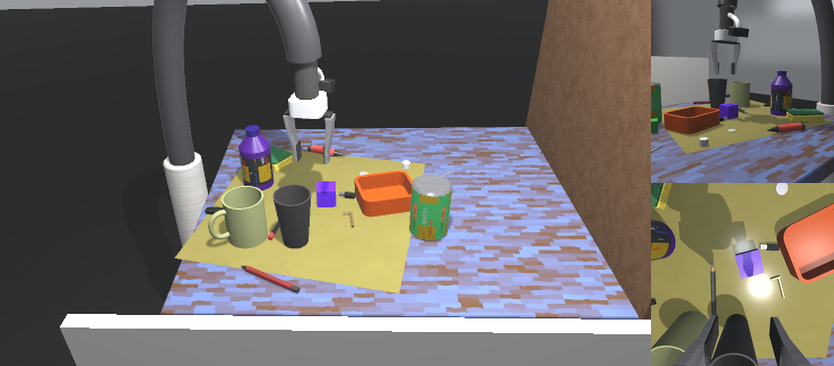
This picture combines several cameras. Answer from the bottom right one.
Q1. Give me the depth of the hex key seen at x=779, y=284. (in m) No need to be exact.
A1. 0.24

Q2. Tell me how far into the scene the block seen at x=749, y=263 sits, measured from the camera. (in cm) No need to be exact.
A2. 20

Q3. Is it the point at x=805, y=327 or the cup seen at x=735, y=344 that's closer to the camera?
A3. cup seen at x=735, y=344

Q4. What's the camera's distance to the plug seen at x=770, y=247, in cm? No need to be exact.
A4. 22

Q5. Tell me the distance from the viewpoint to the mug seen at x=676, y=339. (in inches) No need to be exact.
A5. 7

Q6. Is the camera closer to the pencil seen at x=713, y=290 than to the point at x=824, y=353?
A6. yes

